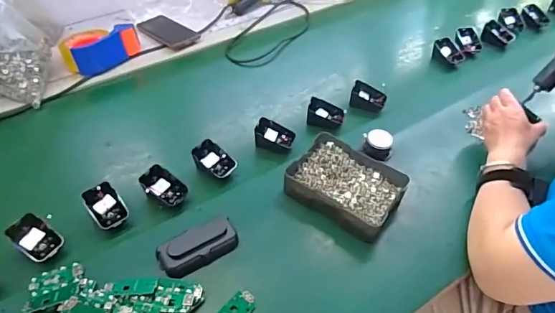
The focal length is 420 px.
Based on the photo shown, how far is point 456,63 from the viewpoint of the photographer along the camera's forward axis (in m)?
0.92

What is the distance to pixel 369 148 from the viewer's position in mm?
704

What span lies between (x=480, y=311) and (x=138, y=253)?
1.778 ft

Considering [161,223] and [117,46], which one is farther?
[117,46]

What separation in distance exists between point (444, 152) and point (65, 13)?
3.205ft

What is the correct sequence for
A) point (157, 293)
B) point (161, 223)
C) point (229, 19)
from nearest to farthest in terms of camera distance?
1. point (157, 293)
2. point (161, 223)
3. point (229, 19)

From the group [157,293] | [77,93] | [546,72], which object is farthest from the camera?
[77,93]

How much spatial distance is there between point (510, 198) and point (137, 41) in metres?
0.78

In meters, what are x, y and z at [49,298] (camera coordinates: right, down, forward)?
(-0.283, 0.176, 0.525)

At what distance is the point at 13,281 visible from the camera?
535mm

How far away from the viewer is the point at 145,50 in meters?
0.94

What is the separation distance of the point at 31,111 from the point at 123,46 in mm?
227

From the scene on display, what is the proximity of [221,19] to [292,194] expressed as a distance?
584 millimetres

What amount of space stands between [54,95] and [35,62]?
70mm

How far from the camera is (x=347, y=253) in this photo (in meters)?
0.61

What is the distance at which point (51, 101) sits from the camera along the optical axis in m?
0.82

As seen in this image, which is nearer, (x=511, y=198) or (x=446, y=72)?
(x=511, y=198)

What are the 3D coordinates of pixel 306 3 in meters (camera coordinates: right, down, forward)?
(0.076, -0.403, 1.113)

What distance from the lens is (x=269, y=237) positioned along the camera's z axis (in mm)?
600

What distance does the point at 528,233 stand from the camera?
492 mm

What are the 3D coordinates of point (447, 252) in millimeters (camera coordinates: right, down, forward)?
(241, 135, 597)

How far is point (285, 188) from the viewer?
652 mm

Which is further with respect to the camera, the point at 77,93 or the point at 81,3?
the point at 81,3
